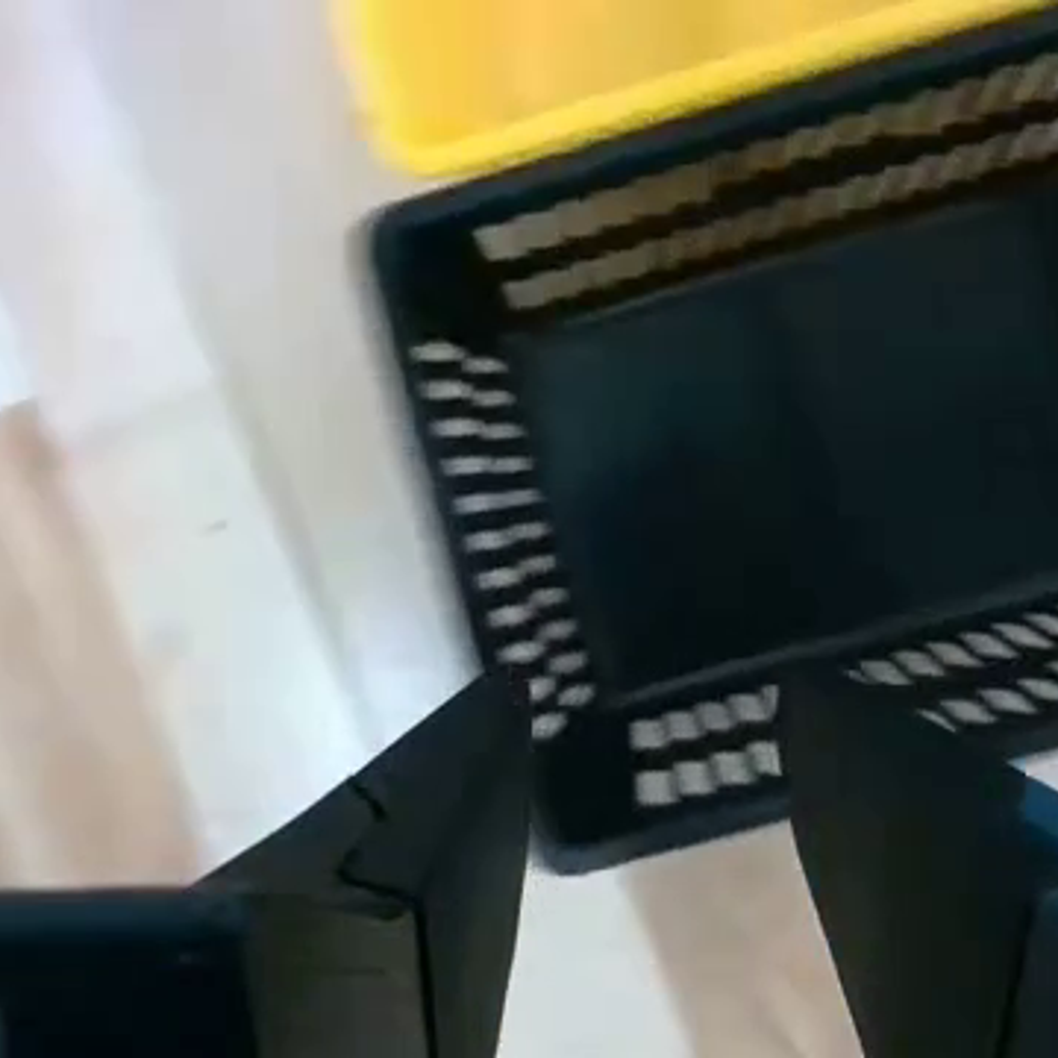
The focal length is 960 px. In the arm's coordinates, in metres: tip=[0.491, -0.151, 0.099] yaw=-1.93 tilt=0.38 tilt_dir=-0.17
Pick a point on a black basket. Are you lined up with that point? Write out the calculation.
Black basket: at (918, 395)
Where the gripper would land: (647, 640)
Offset right in the image ≈ 0.057 m
Offset up in the image ≈ 0.052 m
Image right, in the arm's axes = (cos(yaw), sin(yaw)) = (cos(-1.93), sin(-1.93)) = (-0.352, -0.936)
Image up, in the arm's axes = (-sin(yaw), cos(yaw)) = (0.936, -0.352)
Move = offset right × image right + offset up × image up = 0.057 × (-0.352, -0.936) + 0.052 × (0.936, -0.352) = (0.029, -0.072) m
Target = tip + move = (0.491, -0.151) + (0.029, -0.072) = (0.520, -0.223) m
Length of the move = √(0.029² + (-0.072)²) = 0.078 m
Lined up (within 0.02 m)? 0.078 ≥ 0.02, so no
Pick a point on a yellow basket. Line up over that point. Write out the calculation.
Yellow basket: at (506, 83)
Where the gripper would land: (647, 640)
Offset right in the image ≈ -0.028 m
Offset up in the image ≈ 0.119 m
Image right, in the arm's axes = (cos(yaw), sin(yaw)) = (cos(-1.93), sin(-1.93)) = (-0.352, -0.936)
Image up, in the arm's axes = (-sin(yaw), cos(yaw)) = (0.936, -0.352)
Move = offset right × image right + offset up × image up = -0.028 × (-0.352, -0.936) + 0.119 × (0.936, -0.352) = (0.121, -0.016) m
Target = tip + move = (0.491, -0.151) + (0.121, -0.016) = (0.612, -0.167) m
Length of the move = √(0.121² + (-0.016)²) = 0.122 m
Lined up before moving (within 0.02 m)? 0.122 ≥ 0.02, so no
